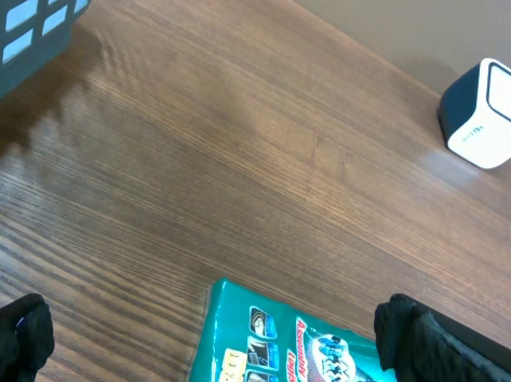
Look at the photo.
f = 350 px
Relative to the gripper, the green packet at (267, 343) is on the right.
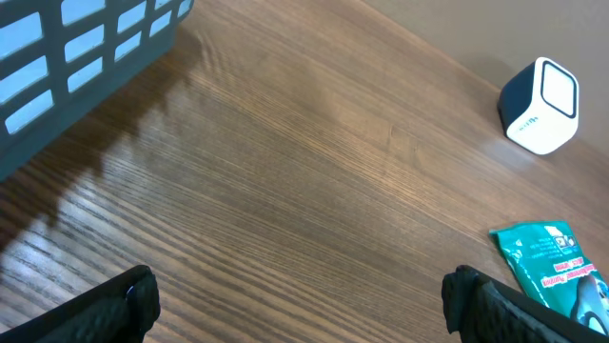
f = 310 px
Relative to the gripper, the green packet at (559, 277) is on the right.
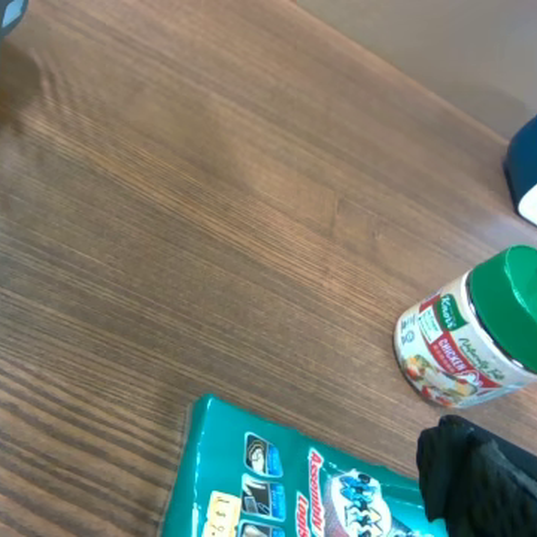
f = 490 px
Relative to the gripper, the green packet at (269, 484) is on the right.
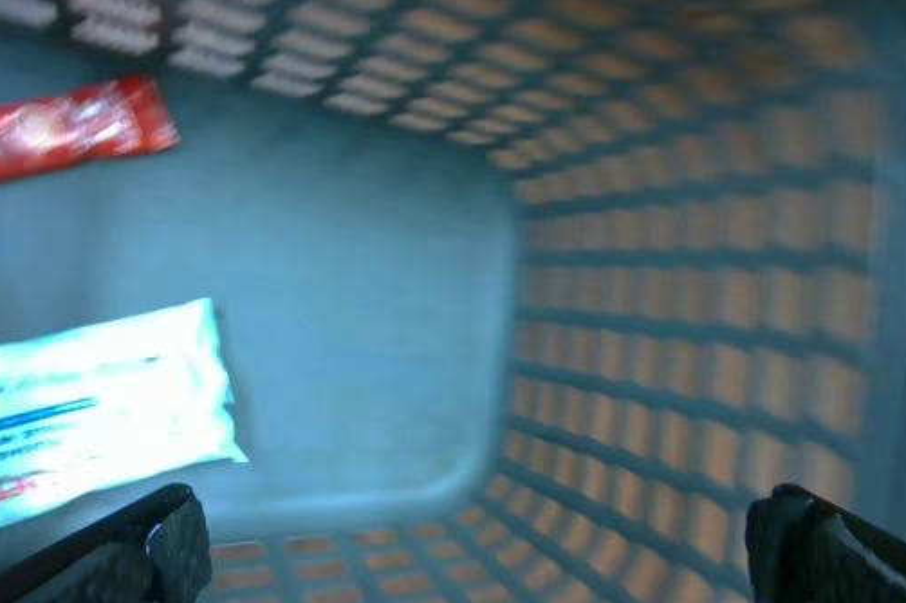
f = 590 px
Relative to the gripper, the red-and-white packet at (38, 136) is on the left.
